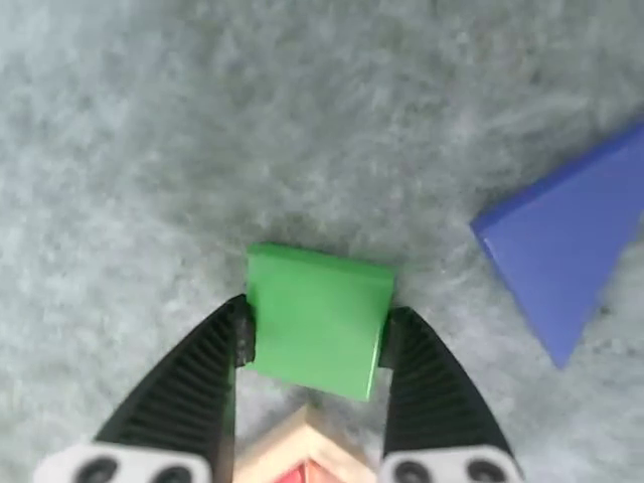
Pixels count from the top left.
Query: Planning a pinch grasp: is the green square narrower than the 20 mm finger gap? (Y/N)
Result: N
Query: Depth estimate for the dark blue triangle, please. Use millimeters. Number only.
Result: 105
